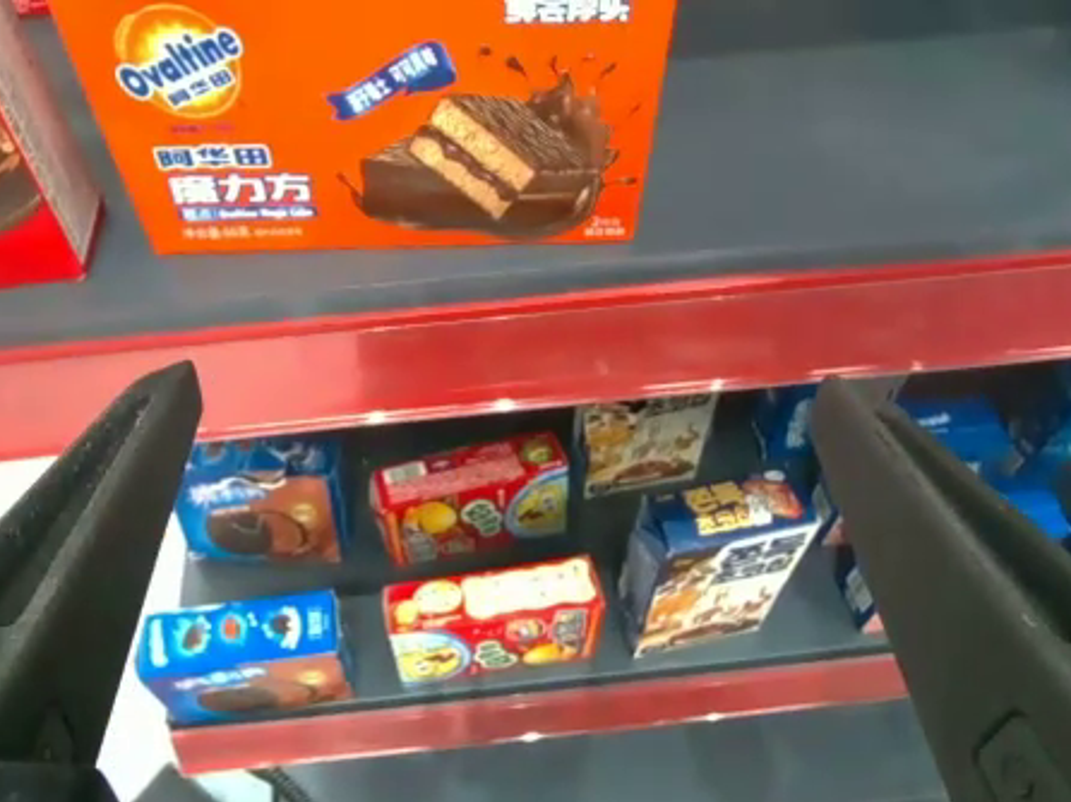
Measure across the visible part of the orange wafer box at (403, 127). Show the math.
Physical size ≈ 16.8 cm
Opposite edges: (102, 127), (654, 127)
Size in the image = 654 − 102 = 552 px
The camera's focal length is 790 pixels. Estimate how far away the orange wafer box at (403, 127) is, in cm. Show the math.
Depth = focal length × physical size ÷ size in the image = 790 × 16.8 ÷ 552 = 24.0 cm
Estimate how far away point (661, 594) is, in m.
0.530
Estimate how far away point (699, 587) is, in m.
0.534
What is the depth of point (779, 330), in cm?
27.1
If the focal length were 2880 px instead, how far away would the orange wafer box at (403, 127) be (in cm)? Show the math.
Depth = focal length × physical size ÷ size in the image = 2880 × 16.8 ÷ 552 = 87.7 cm
